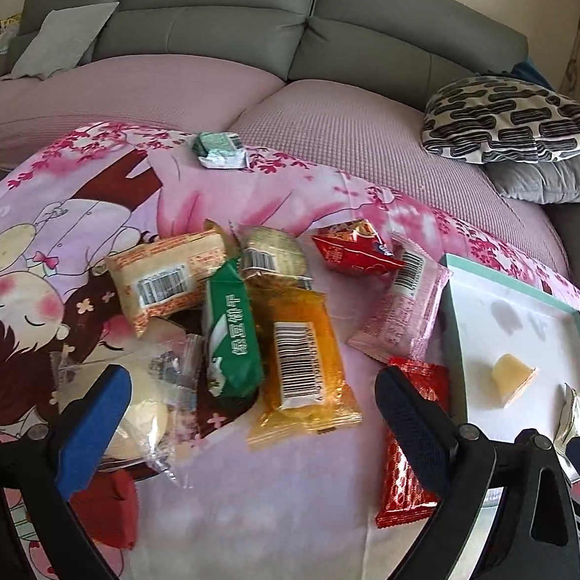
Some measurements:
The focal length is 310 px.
**Question:** width of the barcode seen at column 300, row 379? Tell me briefly.
**Answer:** I'd put it at 23mm.

**Question:** between the barcode seen at column 300, row 379 and the pink printed cloth seen at column 17, row 287 which is further from camera
Tell me briefly.
**Answer:** That would be the pink printed cloth.

